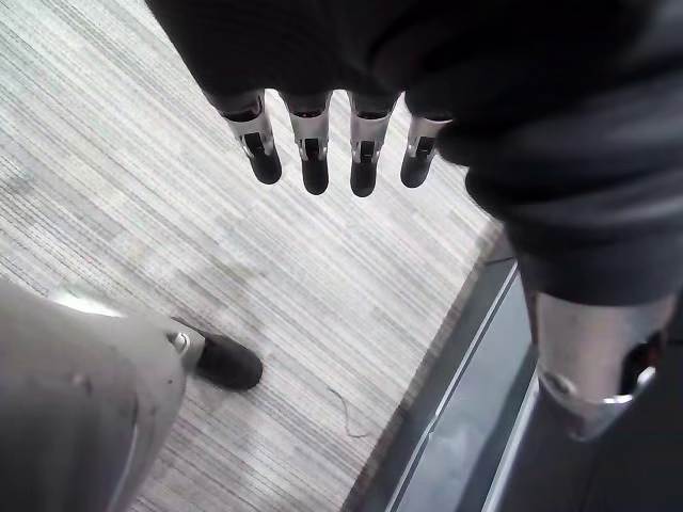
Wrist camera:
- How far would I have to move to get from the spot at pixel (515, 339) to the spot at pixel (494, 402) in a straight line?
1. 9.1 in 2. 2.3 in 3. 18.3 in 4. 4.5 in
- 4. 4.5 in
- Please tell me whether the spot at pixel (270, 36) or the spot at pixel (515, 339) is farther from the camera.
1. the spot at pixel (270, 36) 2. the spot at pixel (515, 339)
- 2. the spot at pixel (515, 339)
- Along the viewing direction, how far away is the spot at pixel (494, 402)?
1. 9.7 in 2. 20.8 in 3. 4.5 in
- 2. 20.8 in
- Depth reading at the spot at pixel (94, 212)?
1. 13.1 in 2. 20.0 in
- 2. 20.0 in
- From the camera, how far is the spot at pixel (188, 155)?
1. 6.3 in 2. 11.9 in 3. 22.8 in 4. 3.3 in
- 3. 22.8 in
